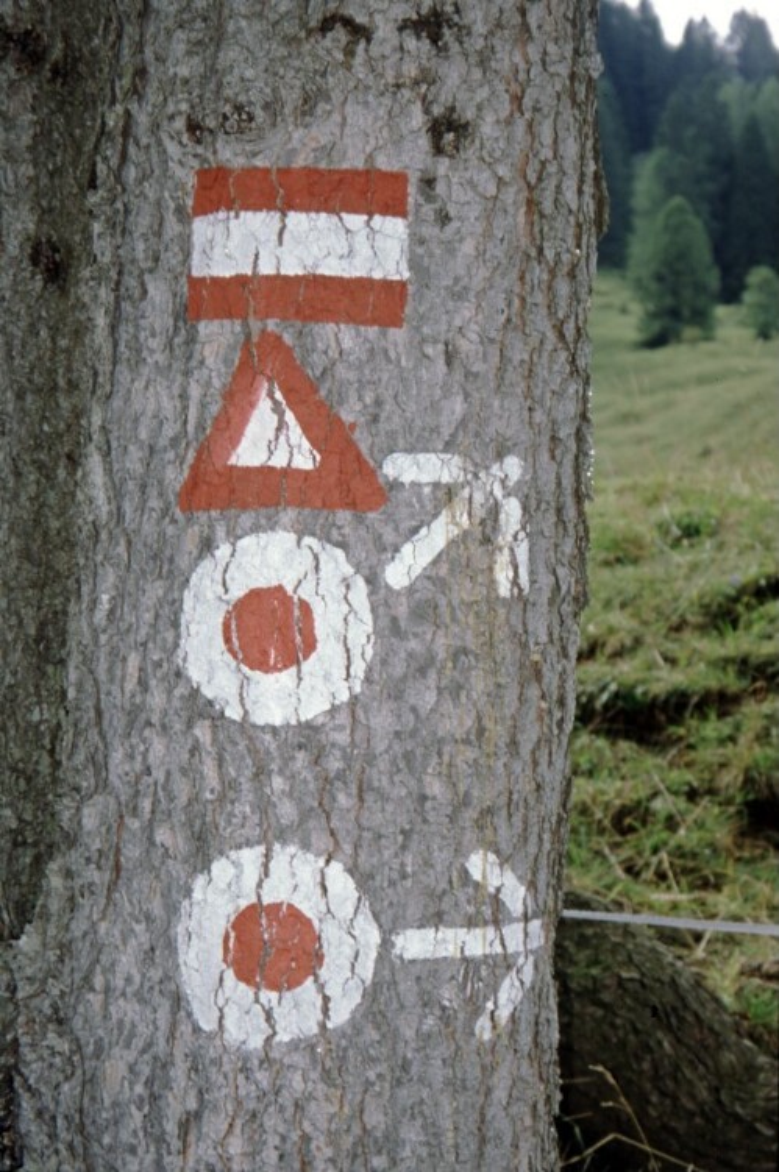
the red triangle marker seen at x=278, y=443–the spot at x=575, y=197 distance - 10.4 inches
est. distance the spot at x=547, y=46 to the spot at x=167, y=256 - 11.2 inches
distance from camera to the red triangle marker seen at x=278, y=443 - 45.3 inches
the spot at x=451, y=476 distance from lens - 45.9 inches
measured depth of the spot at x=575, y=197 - 47.5 inches
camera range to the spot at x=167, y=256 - 46.3 inches
